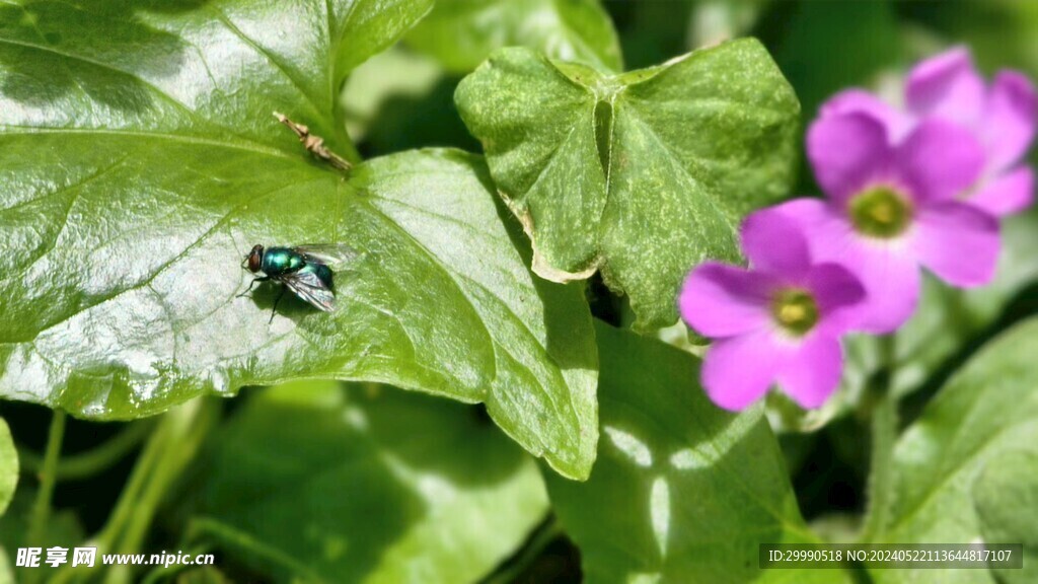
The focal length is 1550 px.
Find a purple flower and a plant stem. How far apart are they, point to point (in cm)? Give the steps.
Purple flower: at (896, 210), depth ~ 13.4 cm
Plant stem: at (881, 447), depth ~ 14.9 cm
Gap in the image plane ~ 2.2 cm
Depth gap = 14.9 - 13.4 = 1.5 cm
Straight-line distance = sqrt(gap in the image plane**2 + depth gap**2) = sqrt(2.2**2 + 1.5**2) = 2.7 cm
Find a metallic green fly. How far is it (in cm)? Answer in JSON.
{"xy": [299, 272], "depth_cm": 12.3}
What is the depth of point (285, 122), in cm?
13.3
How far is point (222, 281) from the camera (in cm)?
12.5
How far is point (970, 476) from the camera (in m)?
0.142
